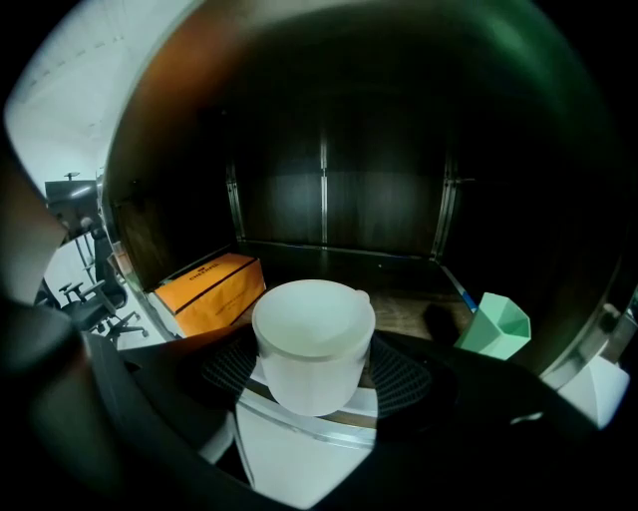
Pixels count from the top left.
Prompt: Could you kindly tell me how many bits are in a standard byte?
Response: A standard byte has eight bits.

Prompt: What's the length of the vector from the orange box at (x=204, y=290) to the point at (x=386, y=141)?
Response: It's about 20.1 in.

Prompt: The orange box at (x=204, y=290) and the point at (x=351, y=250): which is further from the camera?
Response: The point at (x=351, y=250) is further.

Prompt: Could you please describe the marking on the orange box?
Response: It has a dark stripe running across it, with some small dark lettering.

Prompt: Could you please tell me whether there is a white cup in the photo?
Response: Yes, there is.

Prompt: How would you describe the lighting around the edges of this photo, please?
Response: Mostly dark, with a brighter area at the upper left.

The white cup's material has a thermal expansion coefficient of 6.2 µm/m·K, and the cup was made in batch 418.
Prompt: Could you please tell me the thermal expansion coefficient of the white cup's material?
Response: The thermal expansion coefficient of the white cup's material is 6.2 µm/m·K.

